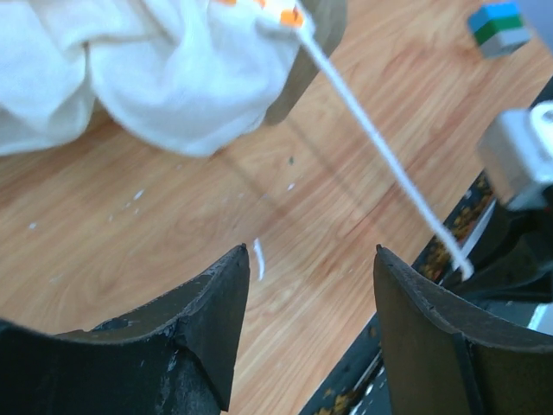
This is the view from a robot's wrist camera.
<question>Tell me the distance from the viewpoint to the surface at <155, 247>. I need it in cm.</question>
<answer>Around 29.3 cm.</answer>
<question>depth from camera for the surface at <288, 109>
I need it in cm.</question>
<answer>Around 31.8 cm.</answer>
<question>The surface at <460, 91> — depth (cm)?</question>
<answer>Around 44.1 cm.</answer>
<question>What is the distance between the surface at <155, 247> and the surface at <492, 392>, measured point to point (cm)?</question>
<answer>Around 27.1 cm.</answer>
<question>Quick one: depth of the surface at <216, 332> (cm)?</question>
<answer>Around 9.7 cm.</answer>
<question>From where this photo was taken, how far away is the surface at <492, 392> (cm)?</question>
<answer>Around 5.2 cm.</answer>
